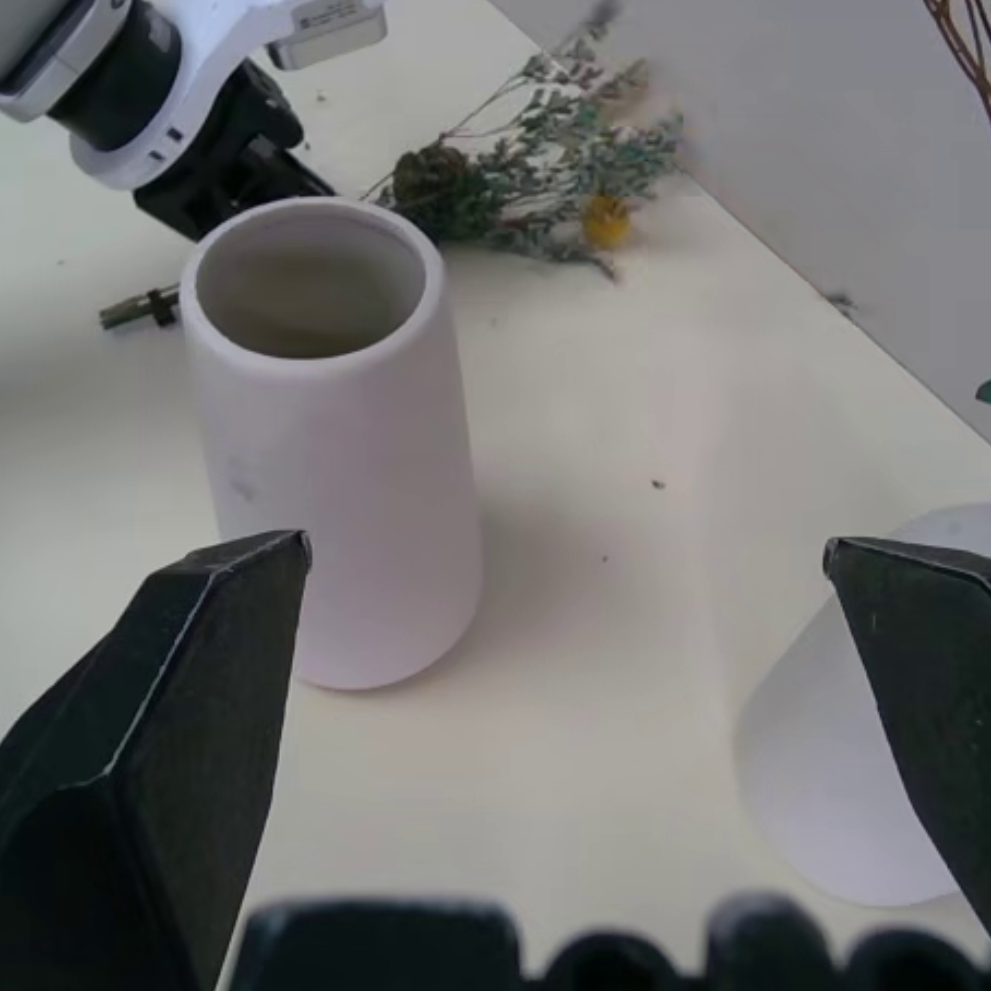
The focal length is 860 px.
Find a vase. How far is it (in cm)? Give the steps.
Position in the image: (306, 442)
Opposite edges: (208, 464), (466, 421)
Size in the image = √((466 - 208)² + (464 - 421)²) = 262 px
Physical size ≈ 6.3 cm
Depth = focal length · physical size / size in the image = 860 · 6.3 / 262 = 20.7 cm
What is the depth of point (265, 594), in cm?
8.7
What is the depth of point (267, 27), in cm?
27.2
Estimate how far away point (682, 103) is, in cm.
45.0
